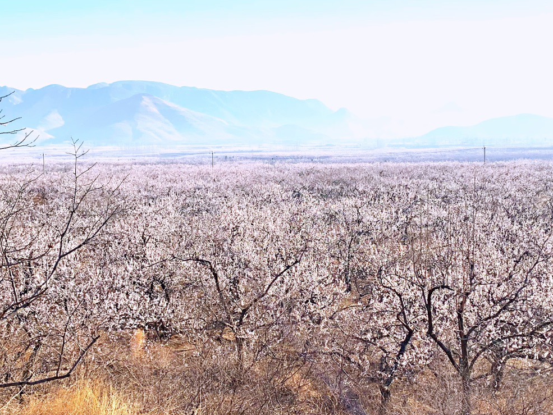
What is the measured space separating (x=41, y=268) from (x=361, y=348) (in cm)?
873

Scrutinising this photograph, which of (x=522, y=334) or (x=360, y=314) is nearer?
(x=522, y=334)

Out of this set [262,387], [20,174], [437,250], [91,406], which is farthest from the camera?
[20,174]

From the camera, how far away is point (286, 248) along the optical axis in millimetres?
19066

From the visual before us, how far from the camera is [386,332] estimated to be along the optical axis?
15124 millimetres

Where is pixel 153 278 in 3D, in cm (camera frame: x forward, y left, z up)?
(1802, 393, -233)

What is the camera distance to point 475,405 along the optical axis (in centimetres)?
1057

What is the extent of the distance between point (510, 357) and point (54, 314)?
12.6 meters

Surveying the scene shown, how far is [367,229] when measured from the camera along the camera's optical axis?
1032 inches

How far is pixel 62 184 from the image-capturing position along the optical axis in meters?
47.3

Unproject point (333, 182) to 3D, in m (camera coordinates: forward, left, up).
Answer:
(61.03, -6.70, 2.77)

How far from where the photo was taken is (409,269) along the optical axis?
53.6 ft

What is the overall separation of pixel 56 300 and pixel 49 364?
7.96 feet

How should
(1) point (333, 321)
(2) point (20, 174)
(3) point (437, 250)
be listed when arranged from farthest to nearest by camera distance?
(2) point (20, 174) → (3) point (437, 250) → (1) point (333, 321)

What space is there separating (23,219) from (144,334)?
27.8 feet

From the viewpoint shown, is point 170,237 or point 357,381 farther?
point 170,237

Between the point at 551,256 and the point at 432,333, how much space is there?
7837 mm

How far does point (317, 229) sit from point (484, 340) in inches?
450

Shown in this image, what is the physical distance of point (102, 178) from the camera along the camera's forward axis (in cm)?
5944

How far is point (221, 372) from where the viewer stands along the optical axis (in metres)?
11.1

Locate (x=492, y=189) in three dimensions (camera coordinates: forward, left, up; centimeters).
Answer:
(4682, -1943, 157)

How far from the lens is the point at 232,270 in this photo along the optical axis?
17026mm
